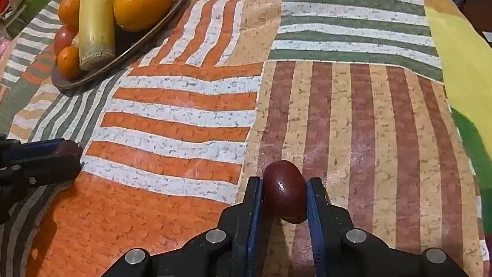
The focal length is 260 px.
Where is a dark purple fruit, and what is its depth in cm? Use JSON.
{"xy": [283, 181], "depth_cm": 11.6}
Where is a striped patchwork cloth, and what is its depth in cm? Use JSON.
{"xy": [316, 48], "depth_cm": 18.2}
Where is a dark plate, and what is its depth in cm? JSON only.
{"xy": [134, 44], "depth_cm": 19.6}
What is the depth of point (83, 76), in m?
0.211
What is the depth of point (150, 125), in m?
0.159
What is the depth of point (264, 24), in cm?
21.1
